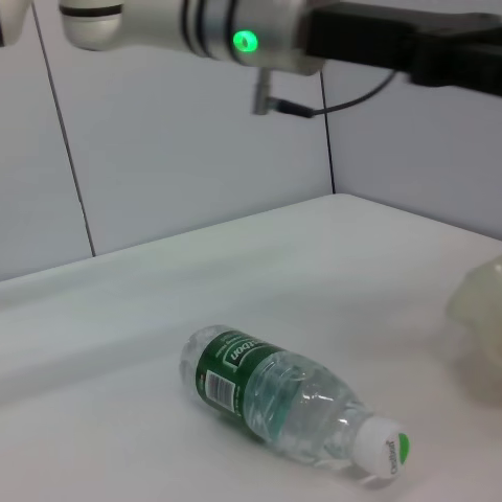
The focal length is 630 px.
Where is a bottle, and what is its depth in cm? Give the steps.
Position in the image: (305, 413)
Opposite edges: (268, 444), (321, 365)
Size in pixels = √((321 − 268)² + (444 − 365)²) = 95 px
Physical size ≈ 6.1 cm
Distance from the camera = focal length × physical size / size in pixels = 630 × 6.1 / 95 = 40.5 cm
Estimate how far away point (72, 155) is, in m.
0.88
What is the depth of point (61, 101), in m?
0.85
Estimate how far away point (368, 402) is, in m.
0.46
